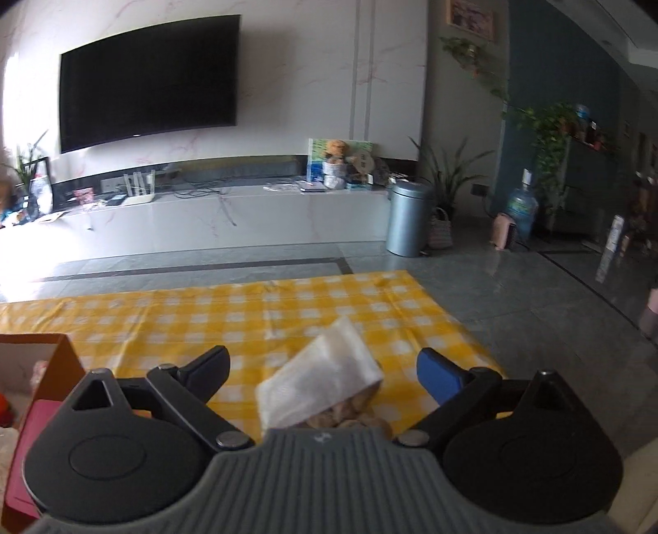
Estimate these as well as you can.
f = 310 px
the point at [340, 401] camera distance - 29.9 cm.
camera-to-point at [236, 307] distance - 52.4 cm.
the point at [125, 348] camera depth - 39.6 cm.
front-most of the point at [425, 283], the point at [473, 89] - The point at [425, 283].
farther from lens, the point at [271, 209] or the point at [158, 357] - The point at [271, 209].
est. distance the point at [340, 401] to the point at [125, 348] - 34.0 cm.
distance the point at [158, 357] to the point at [236, 307] - 17.0 cm.
